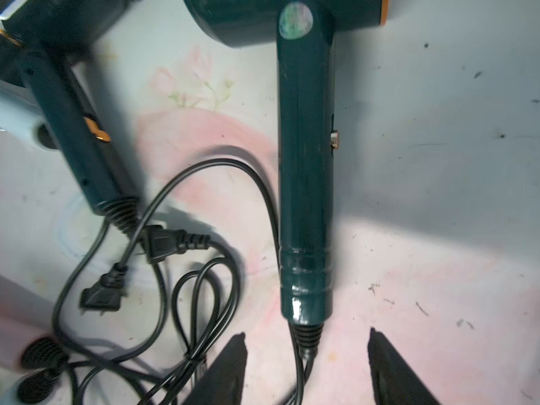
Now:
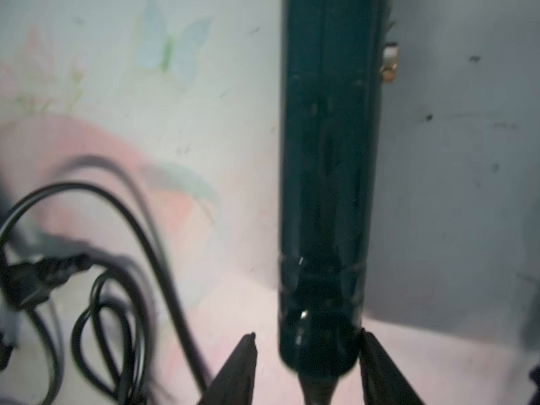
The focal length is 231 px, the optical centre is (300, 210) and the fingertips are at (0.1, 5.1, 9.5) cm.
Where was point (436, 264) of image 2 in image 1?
[500, 238]
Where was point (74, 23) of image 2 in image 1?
[232, 47]
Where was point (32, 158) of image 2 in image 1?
[175, 141]
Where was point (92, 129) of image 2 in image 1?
[233, 123]
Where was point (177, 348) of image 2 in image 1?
[278, 298]
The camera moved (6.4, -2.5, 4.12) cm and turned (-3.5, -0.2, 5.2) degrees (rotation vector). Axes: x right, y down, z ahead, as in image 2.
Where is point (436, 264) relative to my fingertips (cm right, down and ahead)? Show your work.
Match in image 1: (500, 238)
Lens distortion: small
Without the rotation = (500, 238) rotated by (3.5, 0.2, -5.2) degrees = (502, 206)
Shift in x = 502 - 436 = 66 px
Pixels from centre = 502 - 300 = 202 px
Depth = (focal length * move right - pixels from centre * move ahead) / shift = (231 * 6.4 - 202 * 4.12) / 66 = (1478.4 - 832.24) / 66 = 646.16 / 66 = 9.8 cm
Right of the camera ≈ 5.8 cm
Down from the camera ≈ 2.1 cm
Offset = (right, down, depth) - fingertips = (5.8, 2.1, 9.8) - (0.1, 5.1, 9.5) = (5.7, -3.0, 0.3) cm
Between the fingers? no
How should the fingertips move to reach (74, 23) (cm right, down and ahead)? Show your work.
Match in image 1: (232, 47)
Lens distortion: small
Without the rotation = (232, 47) rotated by (3.5, 0.2, -5.2) degrees = (214, 32)
Shift in x = 214 - 74 = 140 px
Pixels from centre = 214 - 300 = -86 px
Depth = (focal length * move right - pixels from centre * move ahead) / shift = (231 * 6.4 - (-86) * 4.12) / 140 = (1478.4 - (-354.32)) / 140 = 1832.72 / 140 = 13.1 cm
Right of the camera ≈ -12.9 cm
Down from the camera ≈ -10.0 cm
Offset = (right, down, depth) - fingertips = (-12.9, -10.0, 13.1) - (0.1, 5.1, 9.5) = (-13.0, -15.1, 3.6) cm
Between the fingers? no
